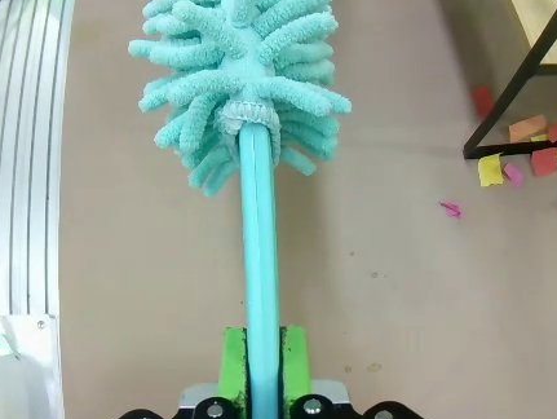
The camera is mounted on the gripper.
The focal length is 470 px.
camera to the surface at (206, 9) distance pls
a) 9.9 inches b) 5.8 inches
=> b
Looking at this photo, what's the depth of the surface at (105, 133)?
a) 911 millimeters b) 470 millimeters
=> b
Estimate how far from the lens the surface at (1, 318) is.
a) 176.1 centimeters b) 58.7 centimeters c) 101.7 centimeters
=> b
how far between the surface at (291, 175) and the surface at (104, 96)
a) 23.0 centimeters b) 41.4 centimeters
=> a
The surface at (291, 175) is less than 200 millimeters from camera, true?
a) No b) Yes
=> a
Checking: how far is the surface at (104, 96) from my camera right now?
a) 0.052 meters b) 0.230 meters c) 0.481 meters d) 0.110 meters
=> c
